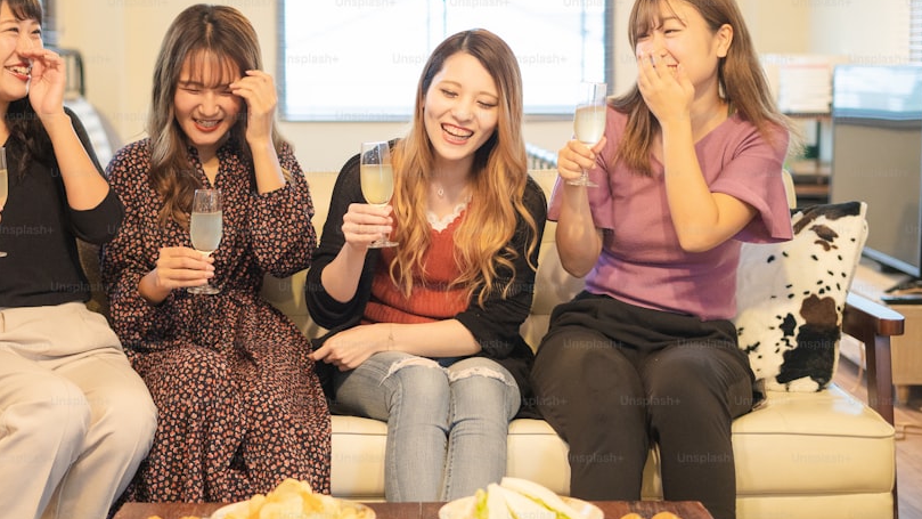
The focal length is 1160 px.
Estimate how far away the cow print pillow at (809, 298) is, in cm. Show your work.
Edges: (810, 207), (764, 394)
Real size ≈ 40.6 cm
Apparent size = √((810 − 764)² + (394 − 207)²) = 193 px
Depth = focal length × real size ÷ apparent size = 1160 × 40.6 ÷ 193 = 244.0 cm
